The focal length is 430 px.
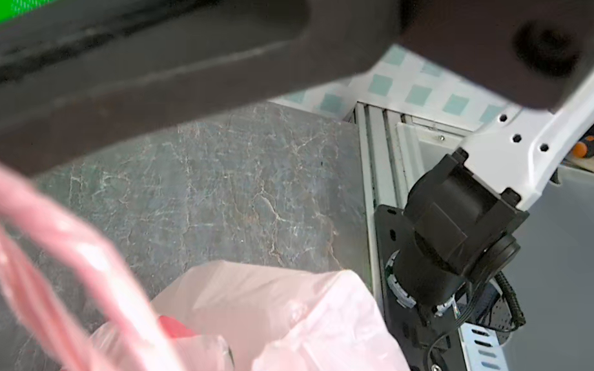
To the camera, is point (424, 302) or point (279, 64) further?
point (424, 302)

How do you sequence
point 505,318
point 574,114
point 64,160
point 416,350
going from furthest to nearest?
point 505,318, point 416,350, point 574,114, point 64,160

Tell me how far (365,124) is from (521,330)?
1.064ft

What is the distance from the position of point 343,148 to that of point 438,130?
18.6 cm

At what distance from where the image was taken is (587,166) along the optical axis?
2.382ft

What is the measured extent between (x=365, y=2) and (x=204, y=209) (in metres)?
0.41

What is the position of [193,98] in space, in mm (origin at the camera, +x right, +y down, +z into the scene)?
(-15, -12, 60)

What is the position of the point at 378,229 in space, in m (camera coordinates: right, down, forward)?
(0.088, 0.046, 0.497)

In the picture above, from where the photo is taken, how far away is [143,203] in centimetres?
44.0

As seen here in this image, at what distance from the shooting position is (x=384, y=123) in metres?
0.68

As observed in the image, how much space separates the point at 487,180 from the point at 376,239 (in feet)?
0.53

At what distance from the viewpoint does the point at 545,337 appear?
0.47m

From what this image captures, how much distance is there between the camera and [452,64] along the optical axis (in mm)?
71

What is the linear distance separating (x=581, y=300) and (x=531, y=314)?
0.08m

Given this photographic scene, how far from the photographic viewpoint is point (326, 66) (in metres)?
0.07

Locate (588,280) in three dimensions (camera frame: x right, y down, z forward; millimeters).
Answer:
(341, 106, 550)

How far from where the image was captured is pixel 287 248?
0.45 metres

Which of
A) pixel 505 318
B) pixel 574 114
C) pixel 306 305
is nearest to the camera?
pixel 306 305

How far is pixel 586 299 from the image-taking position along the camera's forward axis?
1.733 ft

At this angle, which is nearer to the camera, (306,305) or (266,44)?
(266,44)

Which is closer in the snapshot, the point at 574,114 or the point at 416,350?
the point at 574,114

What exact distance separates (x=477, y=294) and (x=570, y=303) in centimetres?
13.7

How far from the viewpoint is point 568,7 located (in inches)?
2.17
